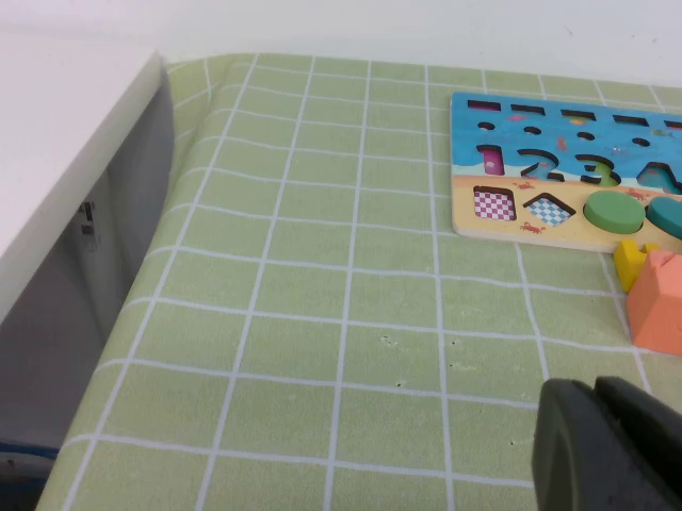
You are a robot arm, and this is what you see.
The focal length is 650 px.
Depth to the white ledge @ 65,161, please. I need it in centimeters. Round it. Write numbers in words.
forty-four centimetres
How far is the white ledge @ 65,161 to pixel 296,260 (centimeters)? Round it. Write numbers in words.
nineteen centimetres
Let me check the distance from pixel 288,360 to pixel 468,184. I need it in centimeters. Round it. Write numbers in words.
nineteen centimetres
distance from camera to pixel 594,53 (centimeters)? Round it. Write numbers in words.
fifty-nine centimetres
